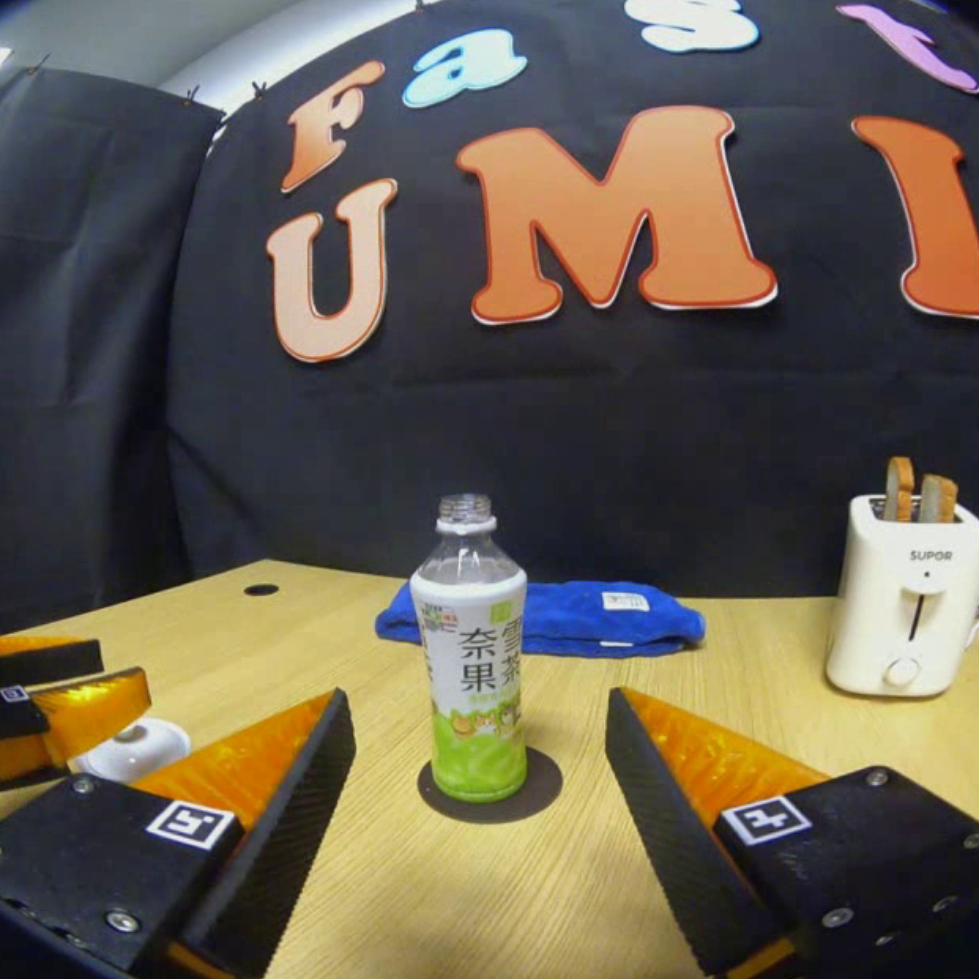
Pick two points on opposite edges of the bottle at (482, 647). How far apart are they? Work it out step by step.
True size ≈ 4.4 cm
Endpoints: (424, 647), (521, 647)
Apparent size = 521 − 424 = 97 px
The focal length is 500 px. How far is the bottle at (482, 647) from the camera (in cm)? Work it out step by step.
Depth = focal length × true size ÷ apparent size = 500 × 4.4 ÷ 97 = 22.7 cm
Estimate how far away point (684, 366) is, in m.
0.467
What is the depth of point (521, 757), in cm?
23.9
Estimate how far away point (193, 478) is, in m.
0.882
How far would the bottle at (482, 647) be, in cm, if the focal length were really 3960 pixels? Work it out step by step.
Depth = focal length × true size ÷ apparent size = 3960 × 4.4 ÷ 97 = 179.6 cm
